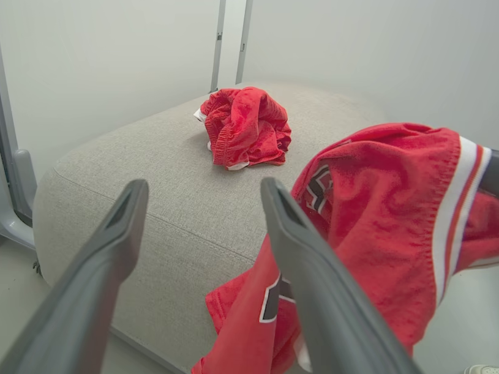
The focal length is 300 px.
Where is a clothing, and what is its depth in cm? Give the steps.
Pixel: (245, 118)
Endpoints: (238, 89), (247, 165)
Apparent size = √((247 − 238)² + (165 − 89)²) = 77 px
Real size ≈ 11.0 cm
Distance from the camera = focal length × real size / apparent size = 300 × 11.0 / 77 = 42.9 cm
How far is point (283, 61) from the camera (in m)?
1.358
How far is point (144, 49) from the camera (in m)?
1.012
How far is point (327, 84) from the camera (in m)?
1.289
